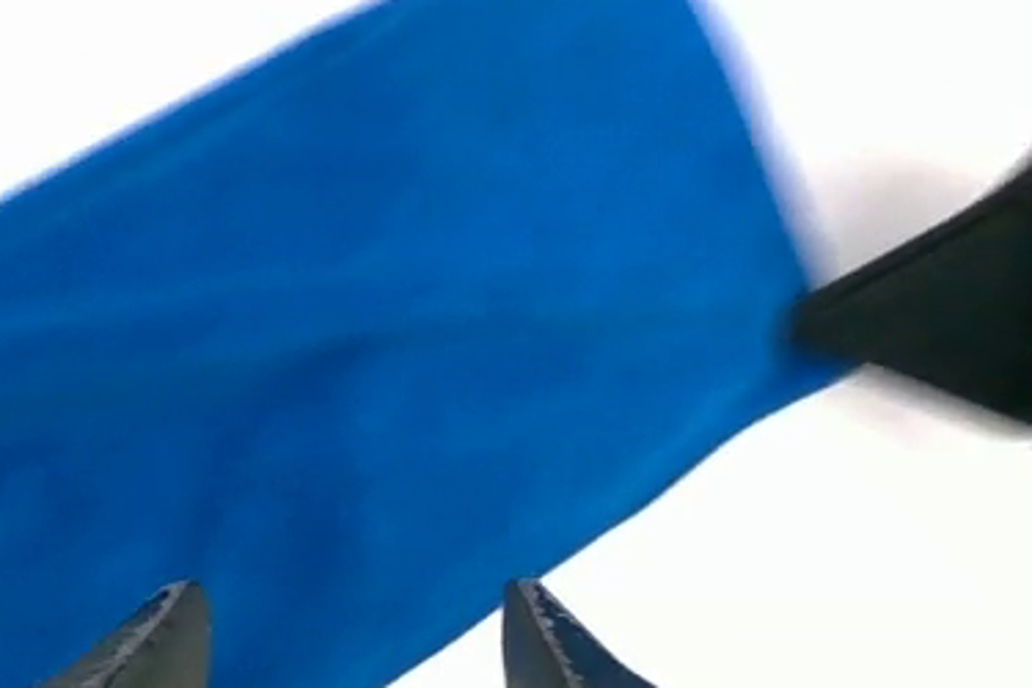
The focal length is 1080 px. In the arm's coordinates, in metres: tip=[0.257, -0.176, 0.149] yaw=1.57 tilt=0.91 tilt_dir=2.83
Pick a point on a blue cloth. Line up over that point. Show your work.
Blue cloth: pixel (334, 348)
Spot straight below the gripper: (185, 517)
Gap right in the picture ≈ 0.037 m
Gap up in the picture ≈ 0.043 m
Picture right, in the arm's axes = (cos(yaw), sin(yaw)) = (cos(1.57), sin(1.57)) = (0.001, 1.000)
Picture up, in the arm's axes = (-sin(yaw), cos(yaw)) = (-1.000, 0.001)
Move = gap right × picture right + gap up × picture up = 0.037 × (0.001, 1.000) + 0.043 × (-1.000, 0.001) = (-0.043, 0.037) m
Target = tip + move = (0.257, -0.176) + (-0.043, 0.037) = (0.214, -0.139) m
Distance to move = √((-0.043)² + 0.037²) = 0.057 m
Lined up already (within 0.02 m)? 0.057 ≥ 0.02, so no
